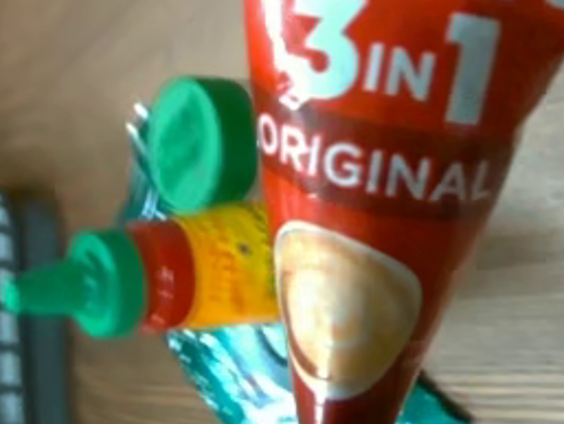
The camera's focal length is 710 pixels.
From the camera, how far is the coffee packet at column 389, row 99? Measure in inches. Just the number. 2.4
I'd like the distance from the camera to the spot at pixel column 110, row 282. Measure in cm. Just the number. 26.1
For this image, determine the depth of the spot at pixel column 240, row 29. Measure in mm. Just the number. 446
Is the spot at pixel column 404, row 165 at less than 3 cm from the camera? no
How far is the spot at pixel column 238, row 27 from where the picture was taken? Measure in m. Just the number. 0.447
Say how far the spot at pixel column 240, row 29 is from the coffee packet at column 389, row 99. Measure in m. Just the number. 0.400
